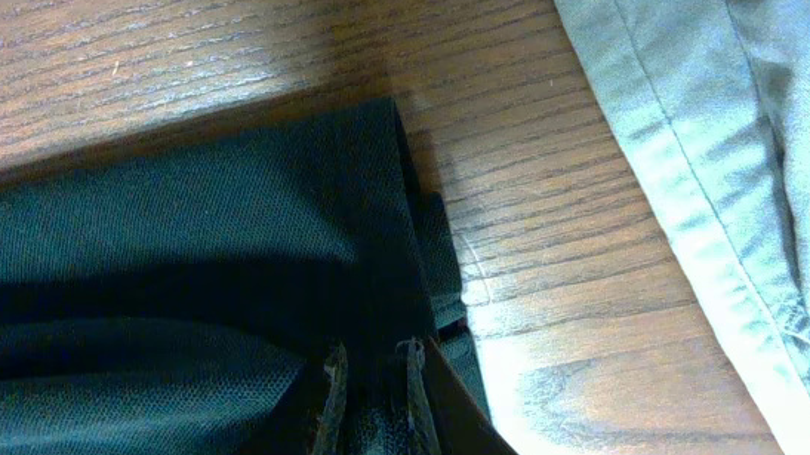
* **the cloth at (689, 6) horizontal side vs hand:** Right
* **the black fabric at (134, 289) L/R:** Left
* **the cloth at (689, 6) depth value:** 0.110 m
